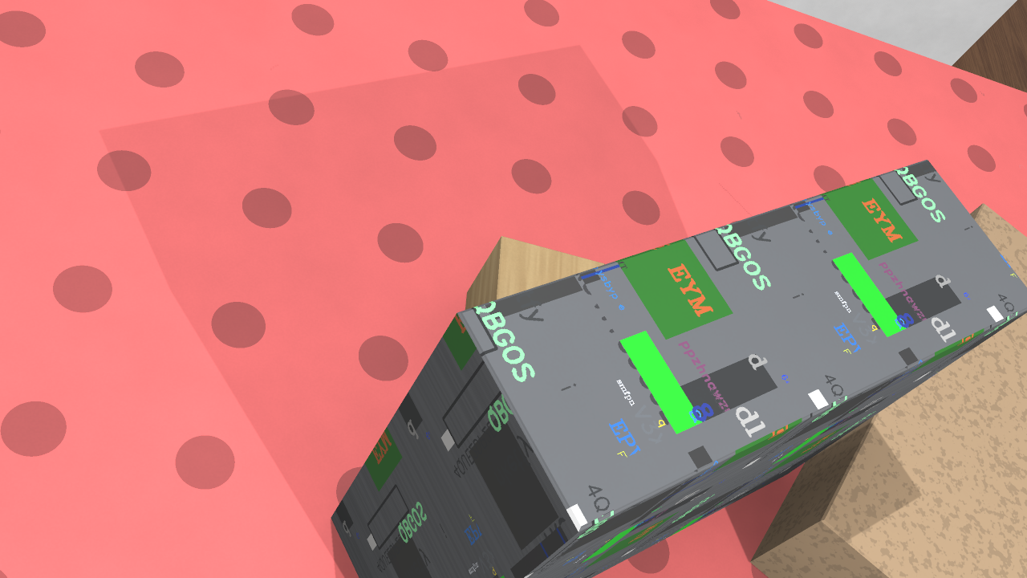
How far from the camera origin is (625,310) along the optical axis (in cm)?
26.7

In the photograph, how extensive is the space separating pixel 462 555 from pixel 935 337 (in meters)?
0.15

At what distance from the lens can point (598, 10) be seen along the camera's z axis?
1.844 ft

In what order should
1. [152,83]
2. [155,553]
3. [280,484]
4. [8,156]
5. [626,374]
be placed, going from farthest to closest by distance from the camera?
[152,83] → [8,156] → [280,484] → [155,553] → [626,374]

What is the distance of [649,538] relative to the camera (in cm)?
35.9

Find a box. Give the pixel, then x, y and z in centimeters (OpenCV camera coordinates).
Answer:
[671,383], at (3.9, 2.4, 26.0)

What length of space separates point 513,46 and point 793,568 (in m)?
0.28

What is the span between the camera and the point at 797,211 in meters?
0.31

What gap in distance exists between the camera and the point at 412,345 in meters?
0.41

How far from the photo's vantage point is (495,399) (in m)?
0.25

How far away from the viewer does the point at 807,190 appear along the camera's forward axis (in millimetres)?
545

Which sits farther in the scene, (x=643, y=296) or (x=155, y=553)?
(x=155, y=553)

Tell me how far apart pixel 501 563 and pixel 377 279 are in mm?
180

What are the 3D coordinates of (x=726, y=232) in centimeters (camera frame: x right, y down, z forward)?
(6.0, -1.6, 29.5)

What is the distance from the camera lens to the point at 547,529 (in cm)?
24.2

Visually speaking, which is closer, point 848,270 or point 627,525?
point 627,525

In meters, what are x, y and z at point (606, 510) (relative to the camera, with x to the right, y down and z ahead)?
(0.021, 0.050, 0.235)

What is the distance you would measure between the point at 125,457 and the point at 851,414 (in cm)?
23.9
